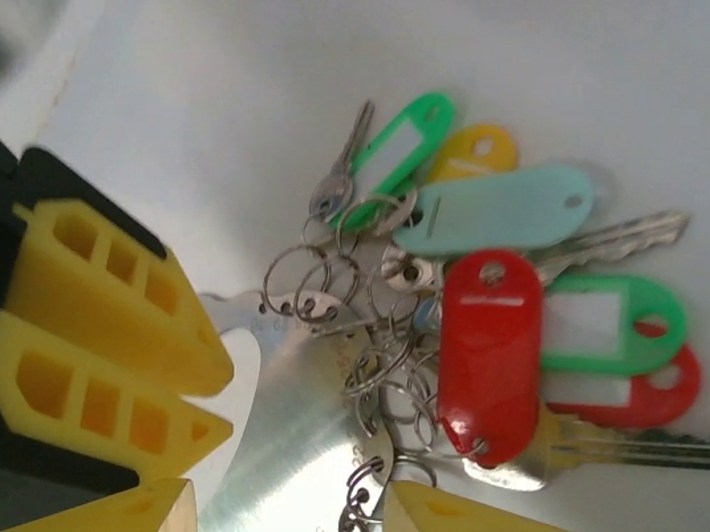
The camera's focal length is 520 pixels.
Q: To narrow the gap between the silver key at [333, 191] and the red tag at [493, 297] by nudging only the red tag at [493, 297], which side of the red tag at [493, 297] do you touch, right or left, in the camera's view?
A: right
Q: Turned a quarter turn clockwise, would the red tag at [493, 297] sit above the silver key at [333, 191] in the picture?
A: no
